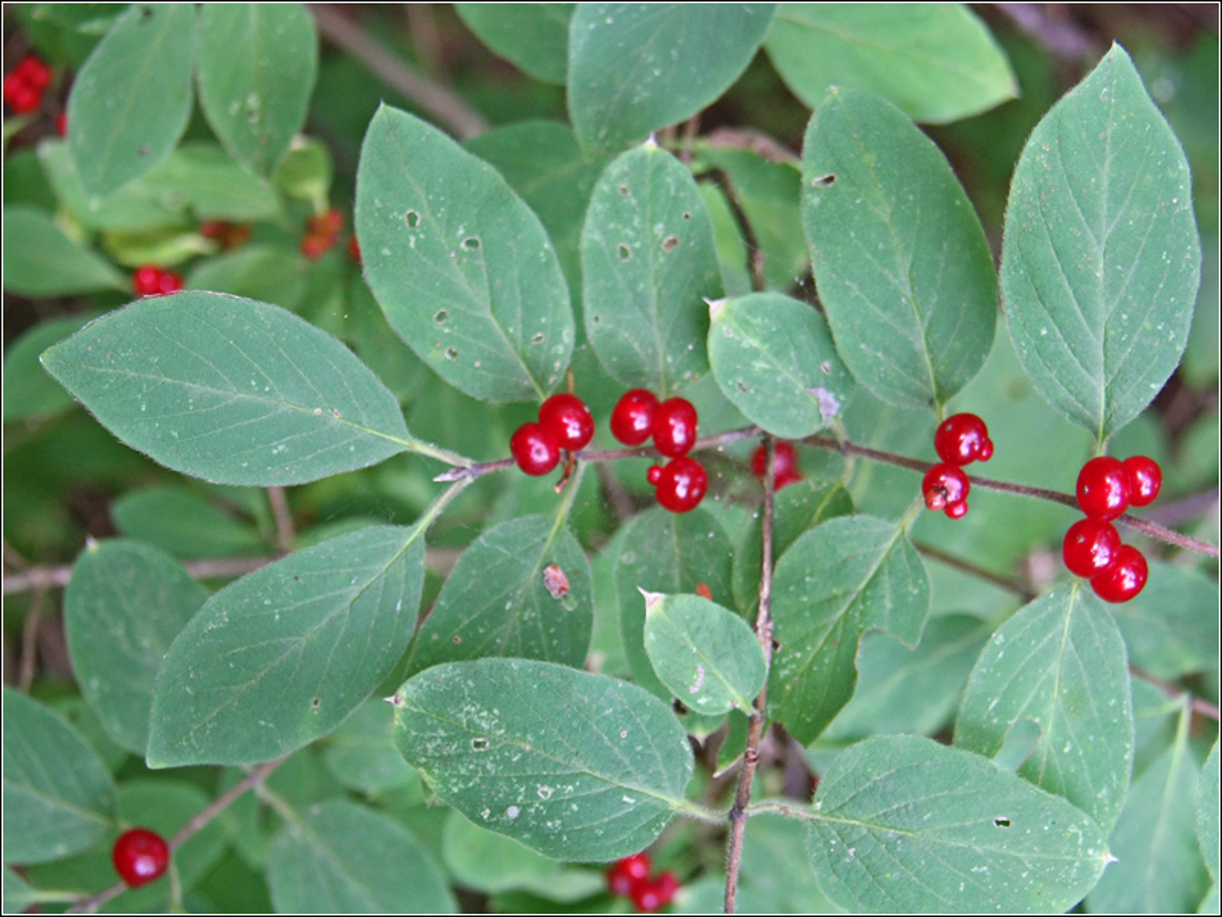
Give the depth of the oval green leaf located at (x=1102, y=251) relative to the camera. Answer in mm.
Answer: About 163 millimetres
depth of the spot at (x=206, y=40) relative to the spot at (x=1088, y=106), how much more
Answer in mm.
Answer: About 57 millimetres
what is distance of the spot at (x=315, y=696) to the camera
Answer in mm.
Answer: About 163 millimetres
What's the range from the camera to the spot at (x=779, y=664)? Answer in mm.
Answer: About 172 millimetres
